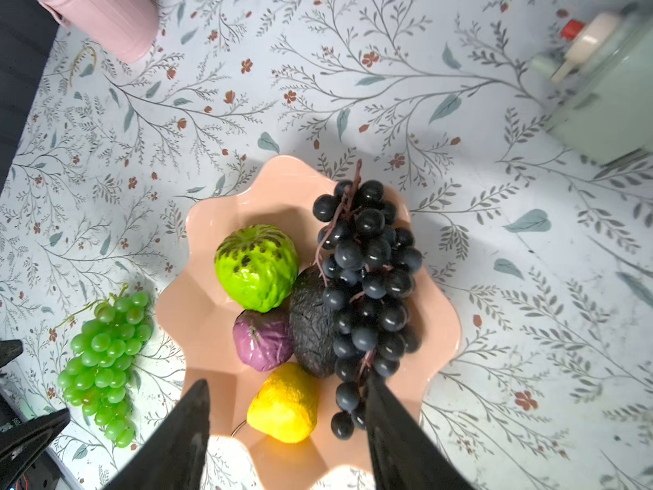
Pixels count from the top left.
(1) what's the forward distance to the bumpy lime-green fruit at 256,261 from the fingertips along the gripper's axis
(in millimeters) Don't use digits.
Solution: One hundred twenty-seven millimetres.
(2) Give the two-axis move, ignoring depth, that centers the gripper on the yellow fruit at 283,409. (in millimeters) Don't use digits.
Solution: Seven millimetres left, one hundred sixteen millimetres down.
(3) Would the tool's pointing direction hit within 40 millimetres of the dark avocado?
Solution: No.
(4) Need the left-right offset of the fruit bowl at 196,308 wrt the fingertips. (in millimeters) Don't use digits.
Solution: Ninety-six millimetres left.
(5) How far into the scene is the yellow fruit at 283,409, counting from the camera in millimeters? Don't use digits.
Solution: Two hundred thirteen millimetres.
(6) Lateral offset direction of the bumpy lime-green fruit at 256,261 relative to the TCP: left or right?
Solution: Left.
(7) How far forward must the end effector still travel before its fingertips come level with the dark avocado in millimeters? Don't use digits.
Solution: One hundred eleven millimetres.
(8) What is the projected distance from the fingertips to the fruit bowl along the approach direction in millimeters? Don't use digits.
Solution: One hundred fifty-three millimetres.
